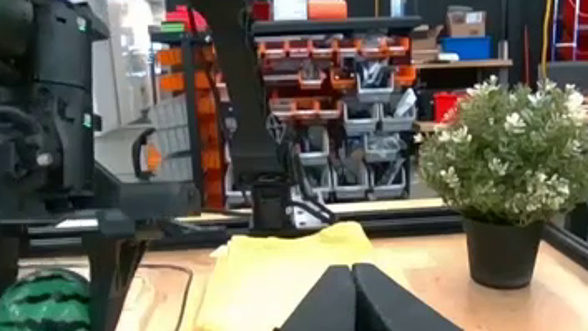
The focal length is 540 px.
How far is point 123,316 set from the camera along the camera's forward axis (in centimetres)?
54.6

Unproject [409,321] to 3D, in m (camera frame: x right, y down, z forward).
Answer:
(0.017, 0.023, 0.076)

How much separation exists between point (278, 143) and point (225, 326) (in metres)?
0.286

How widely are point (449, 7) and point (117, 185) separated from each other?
373.1cm

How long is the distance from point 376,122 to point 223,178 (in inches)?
31.35

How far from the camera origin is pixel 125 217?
0.298 meters

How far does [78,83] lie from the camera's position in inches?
12.67

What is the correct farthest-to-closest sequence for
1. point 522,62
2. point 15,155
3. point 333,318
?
point 522,62 → point 15,155 → point 333,318

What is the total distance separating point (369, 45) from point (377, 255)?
1646 mm

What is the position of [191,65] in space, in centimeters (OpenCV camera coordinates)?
(-46.2, -44.8, 246.4)

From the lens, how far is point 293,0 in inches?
86.26

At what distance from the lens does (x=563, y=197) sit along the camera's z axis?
482 mm

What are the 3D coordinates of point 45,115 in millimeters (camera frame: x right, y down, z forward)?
(-136, -27, 296)

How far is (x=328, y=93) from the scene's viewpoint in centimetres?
227.2

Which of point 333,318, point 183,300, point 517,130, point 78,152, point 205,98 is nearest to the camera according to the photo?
point 333,318

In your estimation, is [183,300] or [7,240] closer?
[7,240]

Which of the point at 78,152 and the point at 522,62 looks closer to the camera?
the point at 78,152

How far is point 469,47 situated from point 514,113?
3.262 meters

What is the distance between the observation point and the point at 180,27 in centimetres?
243.8

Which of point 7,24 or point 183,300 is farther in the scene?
point 183,300

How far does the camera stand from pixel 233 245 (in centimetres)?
65.8

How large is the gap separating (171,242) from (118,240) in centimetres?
43.7

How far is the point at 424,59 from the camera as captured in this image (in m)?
3.549
